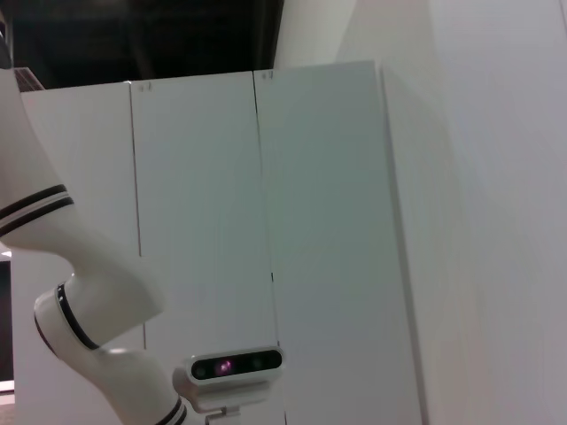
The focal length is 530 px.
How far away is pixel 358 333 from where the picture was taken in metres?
1.405

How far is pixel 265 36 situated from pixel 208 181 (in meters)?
2.109

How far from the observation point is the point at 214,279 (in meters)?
1.406

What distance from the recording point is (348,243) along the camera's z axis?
1426 millimetres

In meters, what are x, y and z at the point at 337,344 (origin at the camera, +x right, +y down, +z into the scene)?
(0.127, 0.341, 1.401)

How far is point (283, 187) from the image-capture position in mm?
1435

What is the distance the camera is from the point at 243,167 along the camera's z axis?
1437 millimetres

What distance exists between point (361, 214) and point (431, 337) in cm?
35.7

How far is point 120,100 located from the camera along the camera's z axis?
144.8 cm

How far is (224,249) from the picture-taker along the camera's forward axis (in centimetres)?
141.4

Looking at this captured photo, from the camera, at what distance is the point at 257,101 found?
1.458 meters

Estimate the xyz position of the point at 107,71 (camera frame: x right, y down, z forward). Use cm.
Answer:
(-142.5, -112.4, 423.8)

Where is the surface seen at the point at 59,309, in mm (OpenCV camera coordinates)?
(-189, 78, 445)

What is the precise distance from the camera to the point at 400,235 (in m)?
1.421

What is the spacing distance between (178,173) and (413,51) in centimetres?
66.6

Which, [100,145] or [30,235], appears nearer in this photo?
[30,235]

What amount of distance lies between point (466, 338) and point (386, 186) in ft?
1.572

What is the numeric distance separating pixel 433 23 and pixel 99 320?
0.940 meters

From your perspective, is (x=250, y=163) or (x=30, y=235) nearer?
(x=30, y=235)

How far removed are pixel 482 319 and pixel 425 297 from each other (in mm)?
274
